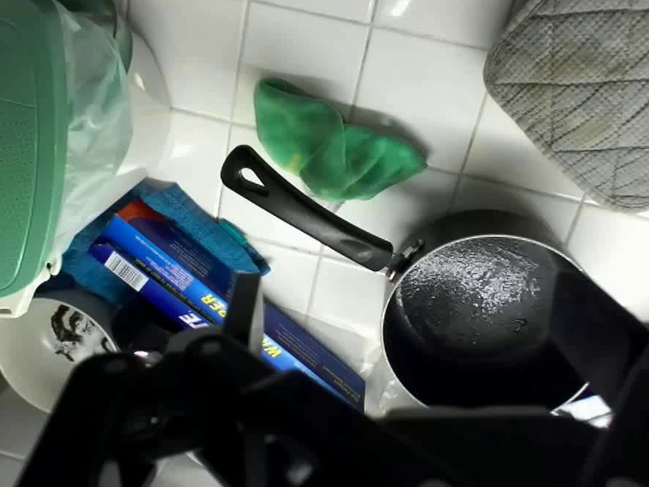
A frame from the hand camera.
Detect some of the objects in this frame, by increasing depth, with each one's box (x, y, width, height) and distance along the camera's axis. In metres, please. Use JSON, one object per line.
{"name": "white plastic bag", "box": [52, 3, 80, 251], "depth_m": 0.330}
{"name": "green cloth", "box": [254, 78, 172, 124], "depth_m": 0.491}
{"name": "blue wax paper box", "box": [90, 200, 275, 210], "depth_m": 0.506}
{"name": "black saucepan", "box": [221, 146, 362, 263], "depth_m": 0.544}
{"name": "blue towel", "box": [40, 183, 229, 124], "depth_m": 0.558}

